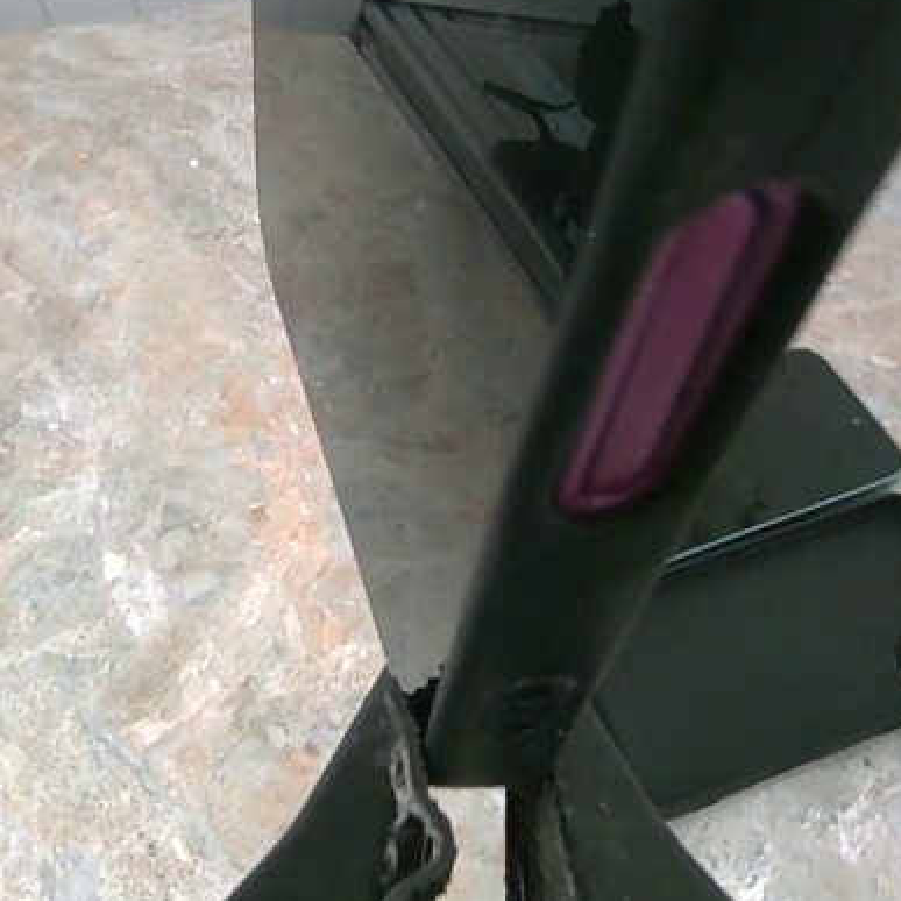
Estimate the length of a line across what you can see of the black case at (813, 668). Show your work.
True size ≈ 7.4 cm
Endpoints: (760, 535), (844, 745)
Size in pixels = √((844 − 760)² + (745 − 535)²) = 226 px
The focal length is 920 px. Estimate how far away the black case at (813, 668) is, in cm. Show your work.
Depth = focal length × true size / size in pixels = 920 × 7.4 / 226 = 30.1 cm
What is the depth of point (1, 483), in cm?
36.4
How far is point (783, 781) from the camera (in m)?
0.282
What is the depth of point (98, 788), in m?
0.286
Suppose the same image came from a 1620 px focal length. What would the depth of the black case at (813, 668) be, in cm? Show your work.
Depth = focal length × true size / size in pixels = 1620 × 7.4 / 226 = 53.0 cm
